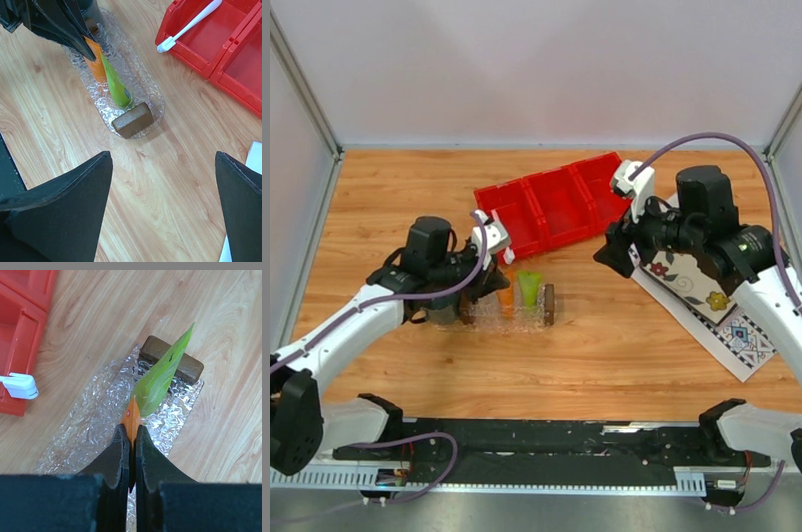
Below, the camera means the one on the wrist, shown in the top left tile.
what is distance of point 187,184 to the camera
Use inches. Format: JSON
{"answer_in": 15.6}
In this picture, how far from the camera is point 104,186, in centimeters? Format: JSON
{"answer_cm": 13.3}
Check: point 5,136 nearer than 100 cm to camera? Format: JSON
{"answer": true}
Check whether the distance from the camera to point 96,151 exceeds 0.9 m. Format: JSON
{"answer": false}
